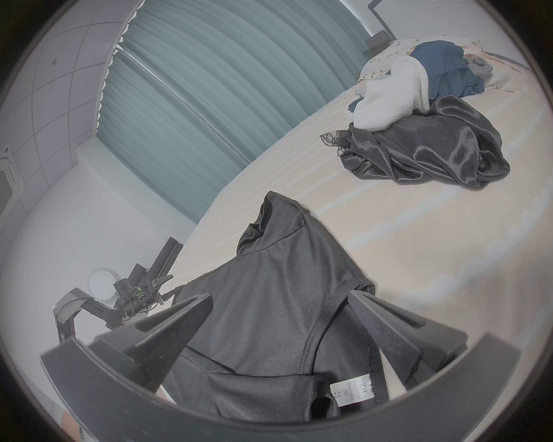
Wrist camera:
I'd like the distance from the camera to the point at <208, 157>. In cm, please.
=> 160.3 cm
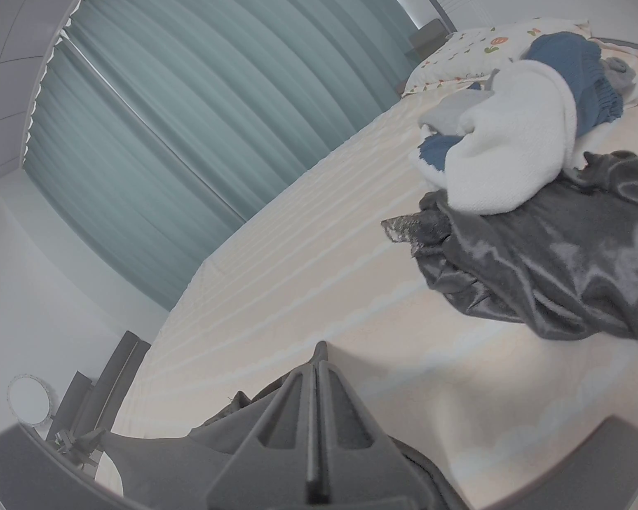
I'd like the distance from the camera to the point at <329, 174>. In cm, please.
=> 68.7 cm
